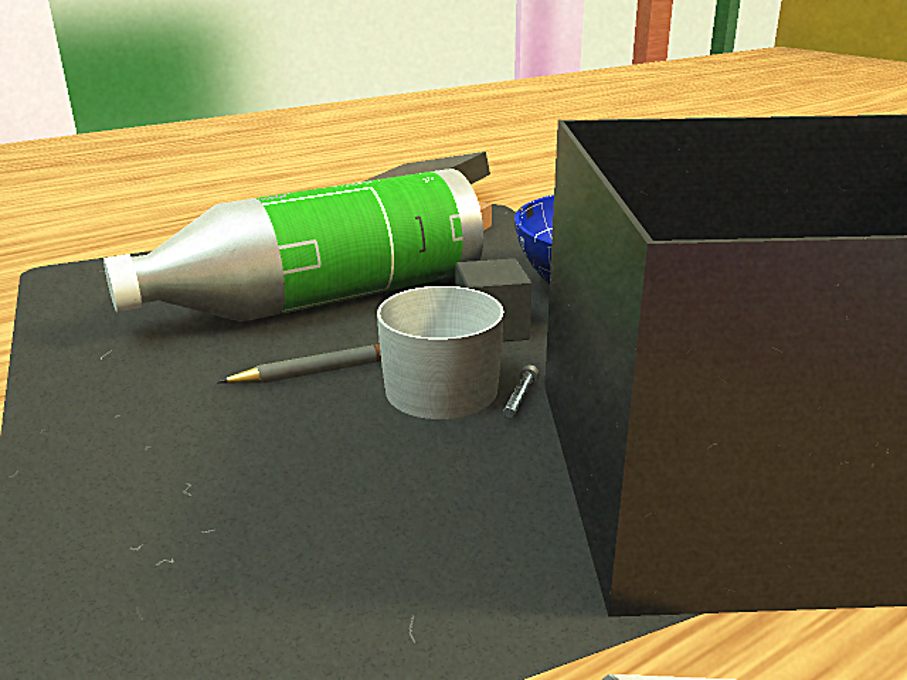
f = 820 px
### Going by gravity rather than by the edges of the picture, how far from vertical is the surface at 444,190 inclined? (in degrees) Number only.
58

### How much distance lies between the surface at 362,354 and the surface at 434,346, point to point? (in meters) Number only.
0.075

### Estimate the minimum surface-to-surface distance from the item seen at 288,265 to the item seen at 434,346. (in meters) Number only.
0.070

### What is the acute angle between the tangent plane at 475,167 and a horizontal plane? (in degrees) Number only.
76

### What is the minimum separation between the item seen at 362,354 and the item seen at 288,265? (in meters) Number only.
0.050

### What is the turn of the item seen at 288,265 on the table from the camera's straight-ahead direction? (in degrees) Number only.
62

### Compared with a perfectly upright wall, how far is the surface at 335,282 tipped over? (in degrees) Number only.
19

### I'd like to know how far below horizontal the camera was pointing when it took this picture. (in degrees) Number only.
27

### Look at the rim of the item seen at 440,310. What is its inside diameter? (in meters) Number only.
0.058

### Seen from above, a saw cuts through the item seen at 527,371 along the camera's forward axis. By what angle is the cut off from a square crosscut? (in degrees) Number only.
71

